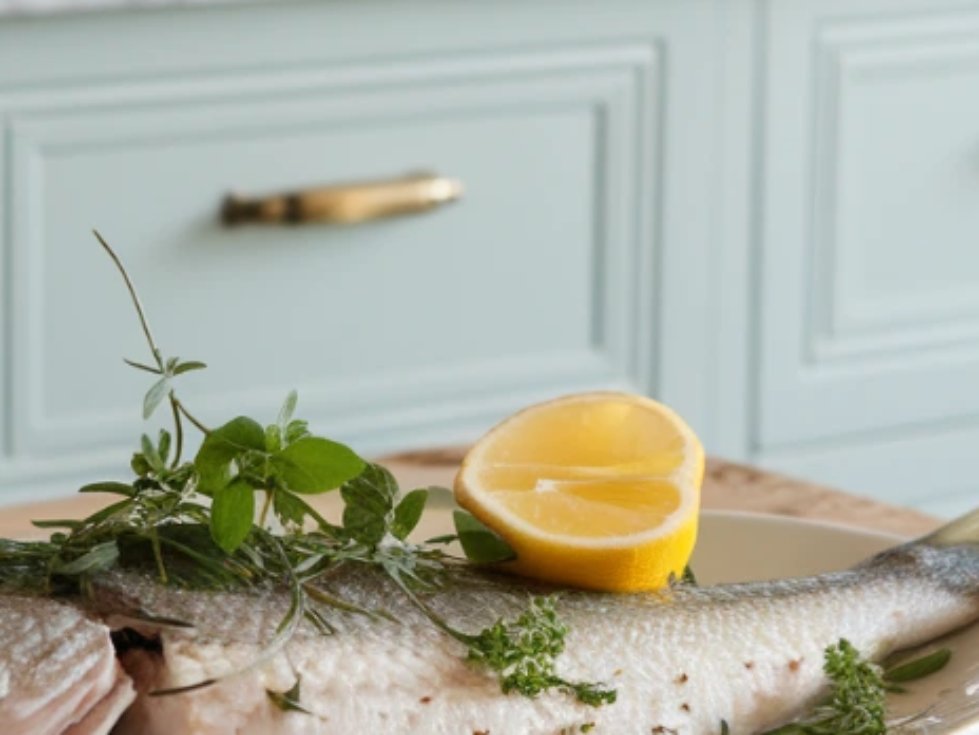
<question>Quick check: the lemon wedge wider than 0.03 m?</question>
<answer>Yes</answer>
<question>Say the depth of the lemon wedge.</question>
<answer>1.064 m</answer>
